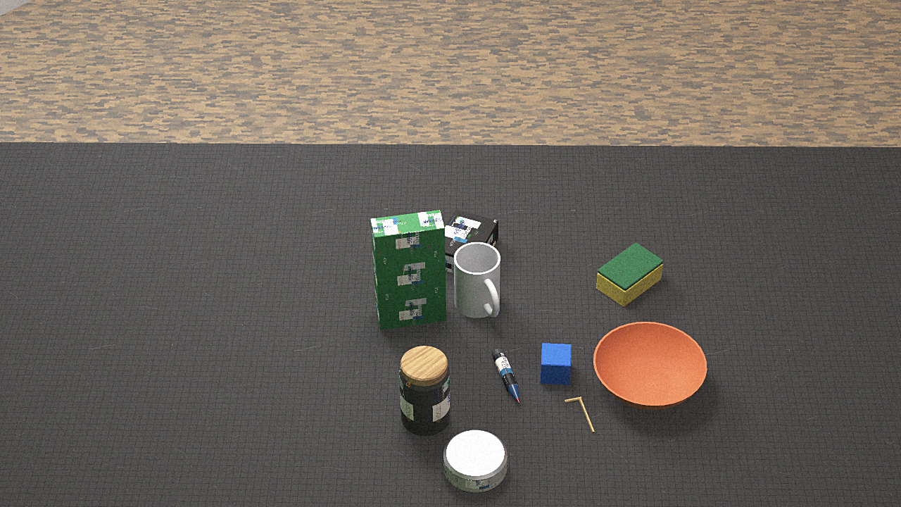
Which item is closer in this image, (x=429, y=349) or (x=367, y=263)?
(x=429, y=349)

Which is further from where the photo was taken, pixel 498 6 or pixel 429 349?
pixel 498 6

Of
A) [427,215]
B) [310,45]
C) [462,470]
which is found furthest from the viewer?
[310,45]

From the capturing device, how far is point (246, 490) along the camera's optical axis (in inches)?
79.77

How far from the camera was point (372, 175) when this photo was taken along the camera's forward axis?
248.7 cm

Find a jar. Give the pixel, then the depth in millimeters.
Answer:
[424, 391], 2019 millimeters

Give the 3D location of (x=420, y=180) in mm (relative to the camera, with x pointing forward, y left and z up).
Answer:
(2477, 49, 118)

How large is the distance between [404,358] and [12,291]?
26.01 inches

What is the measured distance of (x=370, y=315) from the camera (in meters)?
2.26

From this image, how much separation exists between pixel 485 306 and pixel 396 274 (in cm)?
15.3

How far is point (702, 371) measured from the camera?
2.12 metres

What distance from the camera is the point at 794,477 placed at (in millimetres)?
2033

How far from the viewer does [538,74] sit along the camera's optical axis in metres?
4.12

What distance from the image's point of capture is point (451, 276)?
2.32 meters

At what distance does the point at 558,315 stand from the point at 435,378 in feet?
1.02

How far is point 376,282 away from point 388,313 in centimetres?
5.7

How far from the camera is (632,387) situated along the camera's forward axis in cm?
214.5

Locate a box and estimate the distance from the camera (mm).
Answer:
(409,269), 2161 mm

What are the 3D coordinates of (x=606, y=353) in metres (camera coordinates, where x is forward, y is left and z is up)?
(2.160, -0.221, -0.142)
